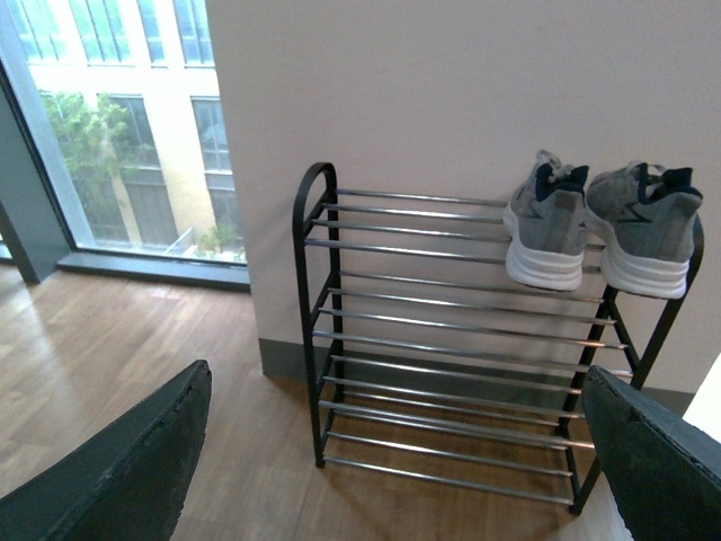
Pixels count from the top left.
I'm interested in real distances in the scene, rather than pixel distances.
The point at (261,310) lies at a distance from the point at (140,351) of about 48.1cm.
The point at (68,366) lies at a distance from the point at (433,103) of about 107.2cm.
The point at (685,99) lies at a distance from the point at (153,331) of about 123.1cm.
Between the point at (433,103) and the point at (153,331), the one that lies farther from the camera is the point at (153,331).
Between the point at (685,99) and the point at (592,422), the one lying at greater depth is the point at (685,99).
The additional distance from the camera to the point at (140,351), beyond the point at (261,310), is 27.4cm.
The point at (68,366) is at a depth of 111.0cm.
